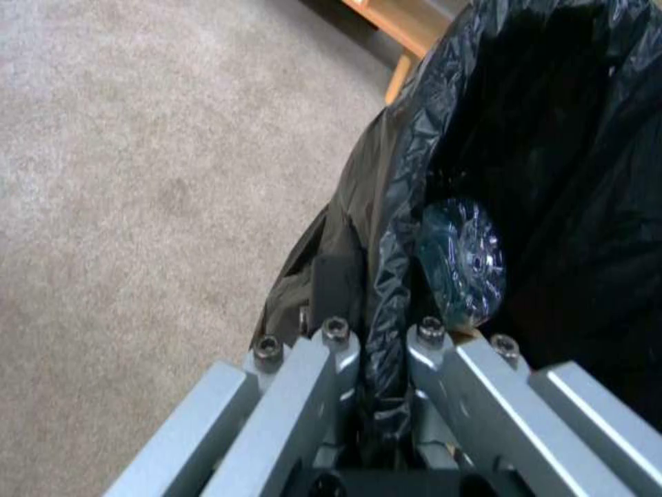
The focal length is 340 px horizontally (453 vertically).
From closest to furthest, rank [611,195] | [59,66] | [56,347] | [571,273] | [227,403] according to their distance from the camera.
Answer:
[227,403] < [611,195] < [571,273] < [56,347] < [59,66]

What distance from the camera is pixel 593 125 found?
0.528 ft

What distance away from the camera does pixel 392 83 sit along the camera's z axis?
0.987 m

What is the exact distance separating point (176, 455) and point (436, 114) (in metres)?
0.100

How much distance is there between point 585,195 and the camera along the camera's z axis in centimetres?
17.8

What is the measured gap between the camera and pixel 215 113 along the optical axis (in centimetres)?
73.1

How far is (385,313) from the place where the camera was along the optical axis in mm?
101

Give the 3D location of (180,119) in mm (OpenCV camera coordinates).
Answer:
(-308, -198, 686)

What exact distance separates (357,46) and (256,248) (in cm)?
74.8

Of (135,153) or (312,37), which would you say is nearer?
(135,153)

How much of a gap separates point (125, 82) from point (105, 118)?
0.093 meters

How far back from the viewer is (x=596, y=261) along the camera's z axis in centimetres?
18.5

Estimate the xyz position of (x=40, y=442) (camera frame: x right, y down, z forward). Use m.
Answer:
(-0.332, 0.166, 0.381)

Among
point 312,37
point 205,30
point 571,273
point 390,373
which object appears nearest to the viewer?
point 390,373

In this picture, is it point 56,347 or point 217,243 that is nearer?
point 56,347

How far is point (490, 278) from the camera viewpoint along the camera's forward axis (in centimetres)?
18.6

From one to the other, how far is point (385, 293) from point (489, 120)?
108 millimetres

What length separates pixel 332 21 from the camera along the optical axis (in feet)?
3.717

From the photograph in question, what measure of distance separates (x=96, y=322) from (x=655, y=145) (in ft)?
1.880

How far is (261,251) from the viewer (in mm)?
606

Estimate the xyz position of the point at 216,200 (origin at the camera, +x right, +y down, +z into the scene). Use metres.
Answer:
(-0.212, -0.067, 0.624)

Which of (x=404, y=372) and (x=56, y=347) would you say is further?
(x=56, y=347)

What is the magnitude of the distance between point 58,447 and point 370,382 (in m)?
0.455
